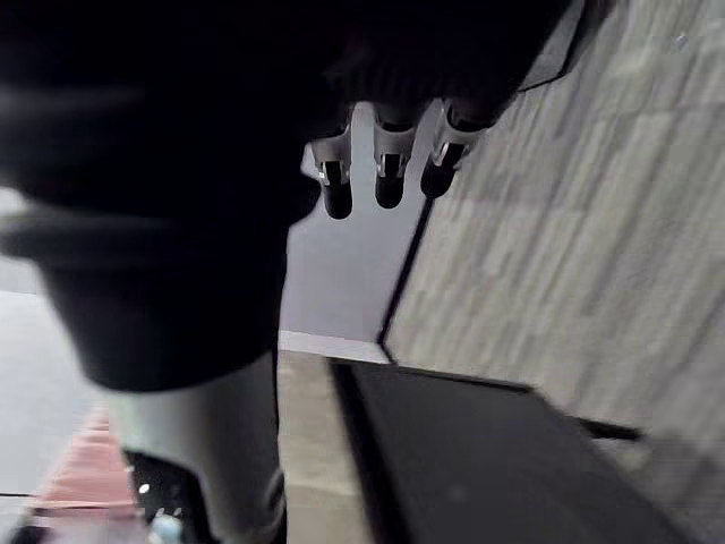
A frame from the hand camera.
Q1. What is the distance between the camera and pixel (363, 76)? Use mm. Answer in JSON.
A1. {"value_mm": 61}

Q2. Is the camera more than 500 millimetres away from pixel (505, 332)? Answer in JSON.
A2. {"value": true}

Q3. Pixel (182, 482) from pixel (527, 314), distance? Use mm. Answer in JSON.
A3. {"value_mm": 1204}

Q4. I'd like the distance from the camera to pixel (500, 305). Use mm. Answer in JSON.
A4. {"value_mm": 1237}

